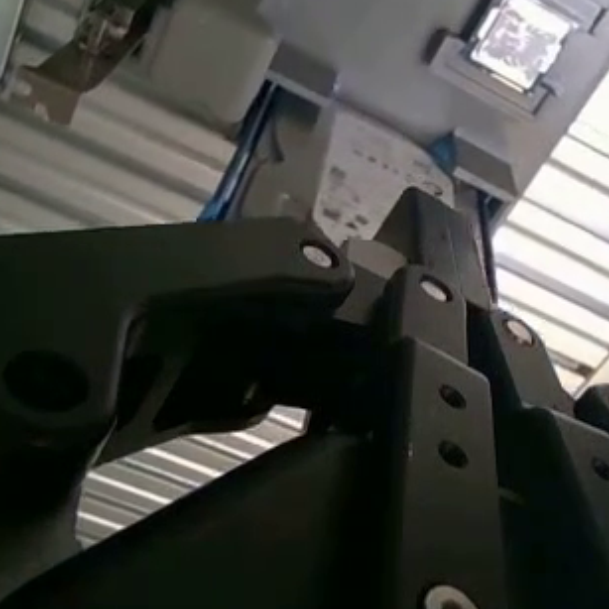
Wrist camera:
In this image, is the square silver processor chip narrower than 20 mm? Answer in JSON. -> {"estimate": false}
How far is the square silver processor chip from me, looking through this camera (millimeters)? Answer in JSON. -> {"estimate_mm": 331}
